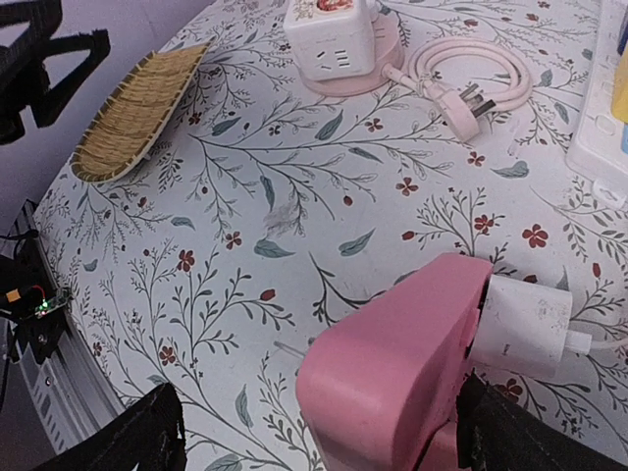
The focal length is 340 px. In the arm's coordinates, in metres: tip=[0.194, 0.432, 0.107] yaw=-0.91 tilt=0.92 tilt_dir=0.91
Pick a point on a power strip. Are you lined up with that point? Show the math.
Power strip: pixel (596, 156)
Where the gripper would land if lowered vertically: (372, 391)
Gap right in the image ≈ 0.164 m
Gap up in the image ≈ 0.115 m
Image right, in the arm's axes = (cos(yaw), sin(yaw)) = (cos(-0.91), sin(-0.91)) = (0.614, -0.790)
Image up, in the arm's axes = (-sin(yaw), cos(yaw)) = (0.790, 0.614)
Move = gap right * image right + gap up * image up = 0.164 * (0.614, -0.790) + 0.115 * (0.790, 0.614) = (0.192, -0.059) m
Target = tip + move = (0.194, 0.432) + (0.192, -0.059) = (0.386, 0.373) m
Distance to move = sqrt(0.192^2 + (-0.059)^2) = 0.201 m
Lined up (within 0.02 m)? 0.201 >= 0.02, so no
